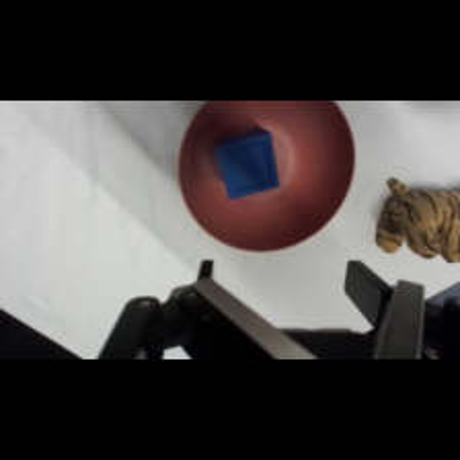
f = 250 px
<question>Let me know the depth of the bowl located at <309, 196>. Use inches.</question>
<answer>11.7 in</answer>
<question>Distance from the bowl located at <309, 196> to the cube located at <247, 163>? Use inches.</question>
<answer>3.3 in</answer>
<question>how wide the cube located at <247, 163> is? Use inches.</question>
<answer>2.4 in</answer>
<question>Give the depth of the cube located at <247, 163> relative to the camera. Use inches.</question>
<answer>10.9 in</answer>
